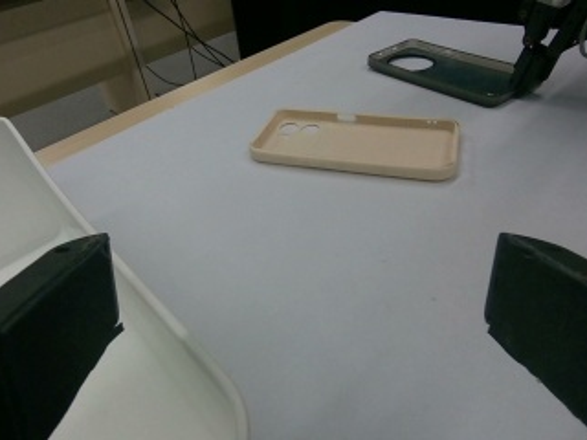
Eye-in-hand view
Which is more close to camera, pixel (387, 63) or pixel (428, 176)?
Pixel (428, 176) is closer to the camera.
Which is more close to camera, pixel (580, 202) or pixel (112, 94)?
Pixel (580, 202) is closer to the camera.
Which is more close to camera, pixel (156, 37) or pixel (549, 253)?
Pixel (549, 253) is closer to the camera.
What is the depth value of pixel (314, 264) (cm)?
It's 25.3 cm away.
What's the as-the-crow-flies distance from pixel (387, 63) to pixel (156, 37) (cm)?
I get 142.6 cm.
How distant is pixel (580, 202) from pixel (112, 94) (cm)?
209.4 cm
